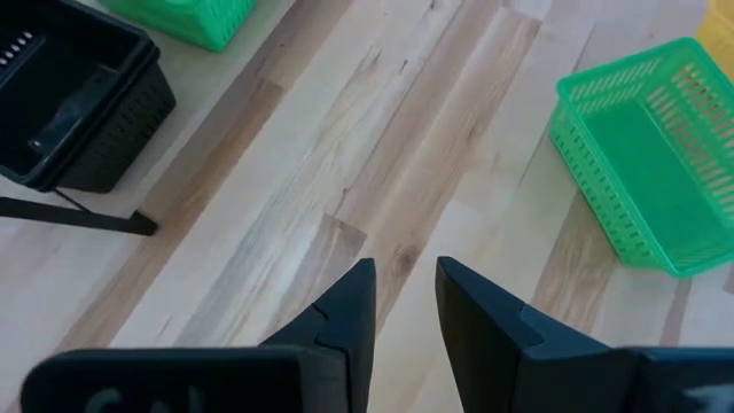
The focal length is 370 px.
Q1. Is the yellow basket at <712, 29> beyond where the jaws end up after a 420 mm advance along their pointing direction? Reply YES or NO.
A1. NO.

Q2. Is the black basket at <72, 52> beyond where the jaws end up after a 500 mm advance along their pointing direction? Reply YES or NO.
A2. NO.

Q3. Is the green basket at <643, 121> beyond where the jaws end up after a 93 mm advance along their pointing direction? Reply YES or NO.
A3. YES.

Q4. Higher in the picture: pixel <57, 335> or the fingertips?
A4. The fingertips.

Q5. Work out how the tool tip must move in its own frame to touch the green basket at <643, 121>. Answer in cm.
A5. 22.2 cm to the right; 2.0 cm up; 22.4 cm forward.

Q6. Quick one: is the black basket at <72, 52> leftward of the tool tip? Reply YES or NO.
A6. YES.

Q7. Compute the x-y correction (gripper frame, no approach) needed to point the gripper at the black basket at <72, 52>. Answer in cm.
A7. 24.7 cm to the left; 7.4 cm up.

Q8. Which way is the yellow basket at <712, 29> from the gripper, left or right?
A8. Right.

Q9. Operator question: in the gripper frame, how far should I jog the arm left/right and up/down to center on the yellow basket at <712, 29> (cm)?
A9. 24.8 cm to the right; 8.9 cm up.

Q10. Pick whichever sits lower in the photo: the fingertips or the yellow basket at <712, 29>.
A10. The fingertips.

